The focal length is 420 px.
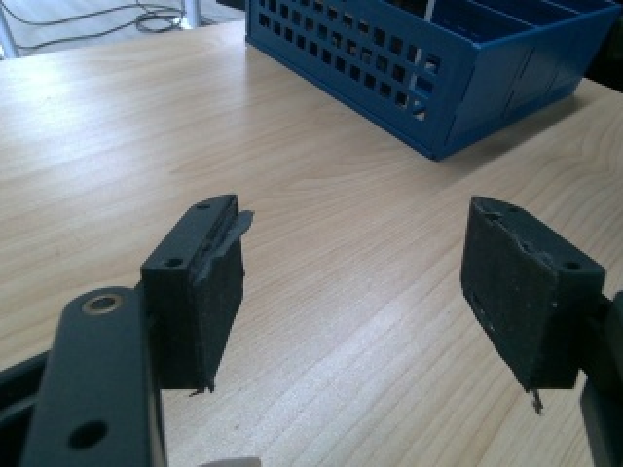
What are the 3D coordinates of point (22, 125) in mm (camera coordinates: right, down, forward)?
(-198, -74, 292)

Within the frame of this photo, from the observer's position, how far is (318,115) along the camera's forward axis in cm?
34.7

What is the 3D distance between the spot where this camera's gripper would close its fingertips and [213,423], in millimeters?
103

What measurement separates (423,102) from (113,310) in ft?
0.92

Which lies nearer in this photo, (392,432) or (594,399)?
(594,399)

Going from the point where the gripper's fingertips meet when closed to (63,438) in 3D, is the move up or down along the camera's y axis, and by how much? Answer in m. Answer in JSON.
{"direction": "down", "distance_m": 0.018}

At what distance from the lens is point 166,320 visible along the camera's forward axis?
0.257 ft

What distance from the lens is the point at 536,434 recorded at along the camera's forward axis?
0.577ft

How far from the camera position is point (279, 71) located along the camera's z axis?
400mm

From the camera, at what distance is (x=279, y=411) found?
0.569 feet

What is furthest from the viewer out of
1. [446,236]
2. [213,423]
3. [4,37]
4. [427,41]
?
[4,37]

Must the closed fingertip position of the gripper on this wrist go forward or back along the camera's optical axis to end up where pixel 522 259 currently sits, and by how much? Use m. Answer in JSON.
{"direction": "back", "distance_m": 0.030}

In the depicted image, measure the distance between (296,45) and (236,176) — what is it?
0.17 metres

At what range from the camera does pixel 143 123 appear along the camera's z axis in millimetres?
310

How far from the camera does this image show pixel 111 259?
0.22 m

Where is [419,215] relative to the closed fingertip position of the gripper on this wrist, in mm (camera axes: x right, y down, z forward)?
(56, -18, 159)

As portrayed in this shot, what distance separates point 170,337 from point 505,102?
33.5 centimetres

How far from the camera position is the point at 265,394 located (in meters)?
0.18

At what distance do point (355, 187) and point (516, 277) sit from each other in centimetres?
20.5

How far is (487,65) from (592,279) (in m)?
0.24

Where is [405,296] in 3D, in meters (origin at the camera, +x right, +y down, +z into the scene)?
(0.050, 0.033, 0.222)

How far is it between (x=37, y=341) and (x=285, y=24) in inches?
12.77

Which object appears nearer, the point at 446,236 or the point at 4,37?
the point at 446,236

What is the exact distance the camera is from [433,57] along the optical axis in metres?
0.28

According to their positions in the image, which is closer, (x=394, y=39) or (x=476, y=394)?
(x=476, y=394)

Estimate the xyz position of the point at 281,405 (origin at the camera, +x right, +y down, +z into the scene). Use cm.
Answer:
(-1.2, 7.2, 17.5)

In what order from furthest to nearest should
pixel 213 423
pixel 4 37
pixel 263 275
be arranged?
pixel 4 37 > pixel 263 275 > pixel 213 423
